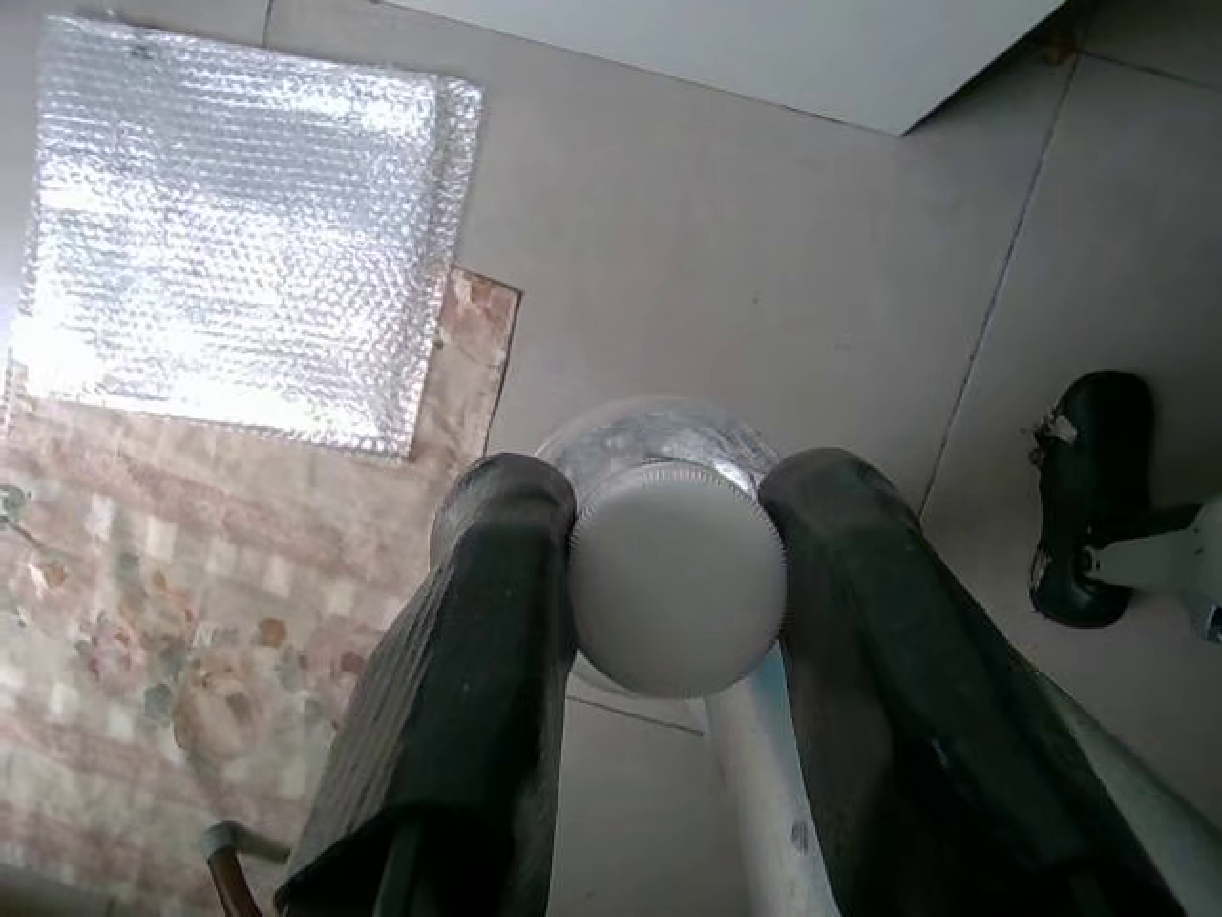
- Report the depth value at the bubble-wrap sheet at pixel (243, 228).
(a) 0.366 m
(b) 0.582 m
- b
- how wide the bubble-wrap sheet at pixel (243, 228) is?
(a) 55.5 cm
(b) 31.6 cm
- b
